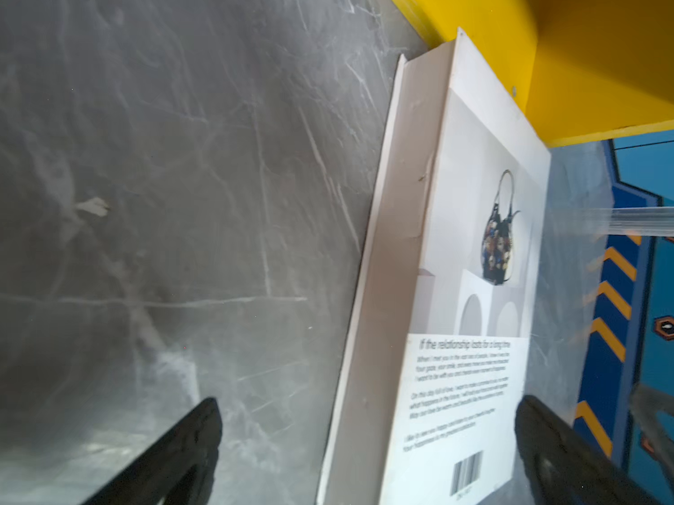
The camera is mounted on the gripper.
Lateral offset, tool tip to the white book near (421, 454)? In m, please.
I'd say 0.029 meters right.
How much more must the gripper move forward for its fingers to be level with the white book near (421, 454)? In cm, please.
Looks like 3.5 centimeters.
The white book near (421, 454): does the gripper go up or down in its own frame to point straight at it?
You'd move down.
